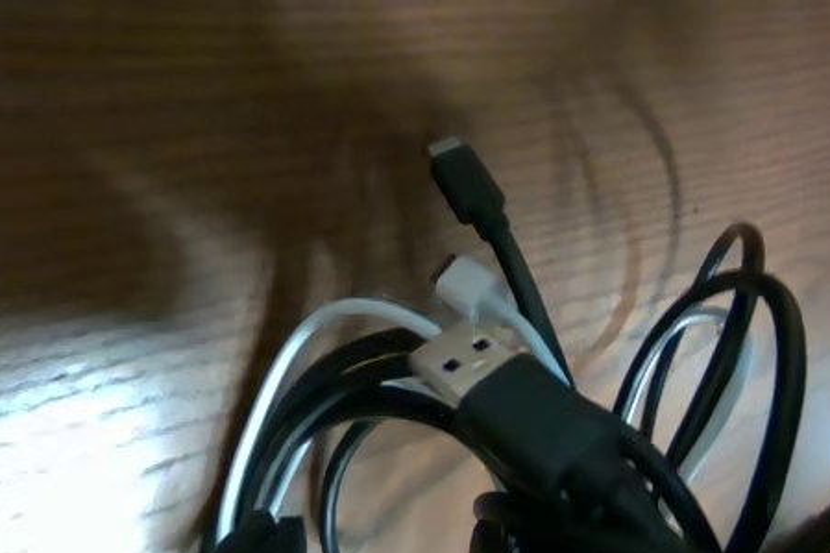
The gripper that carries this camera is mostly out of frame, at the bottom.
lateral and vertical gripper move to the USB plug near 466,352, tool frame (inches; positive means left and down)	[-0.5, -1.0]
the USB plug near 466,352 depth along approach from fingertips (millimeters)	16
